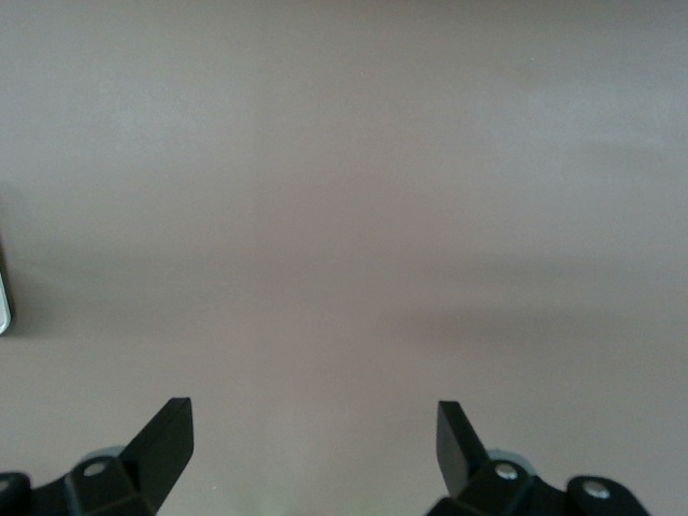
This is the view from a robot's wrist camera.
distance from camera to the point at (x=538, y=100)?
53.7 centimetres
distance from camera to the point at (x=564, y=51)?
52.5 centimetres
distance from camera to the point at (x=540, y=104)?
53.8 centimetres
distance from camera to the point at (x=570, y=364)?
61.8 centimetres
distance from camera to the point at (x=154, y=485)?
12.1 centimetres
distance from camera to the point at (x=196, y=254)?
57.7 centimetres
